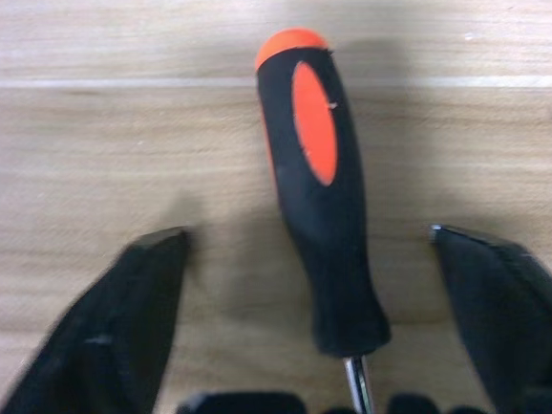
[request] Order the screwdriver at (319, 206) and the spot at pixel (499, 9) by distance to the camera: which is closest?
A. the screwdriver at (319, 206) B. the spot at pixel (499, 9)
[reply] A.
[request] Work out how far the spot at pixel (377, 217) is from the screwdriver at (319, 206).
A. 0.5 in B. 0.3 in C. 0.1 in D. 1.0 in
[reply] D.
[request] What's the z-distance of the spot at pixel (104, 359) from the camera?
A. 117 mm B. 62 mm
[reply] B.
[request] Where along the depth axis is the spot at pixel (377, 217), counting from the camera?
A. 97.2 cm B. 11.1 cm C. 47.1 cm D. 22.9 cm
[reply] B.
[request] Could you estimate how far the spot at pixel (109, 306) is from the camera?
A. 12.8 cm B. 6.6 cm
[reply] B.
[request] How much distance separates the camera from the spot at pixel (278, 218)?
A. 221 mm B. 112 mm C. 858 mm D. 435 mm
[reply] B.
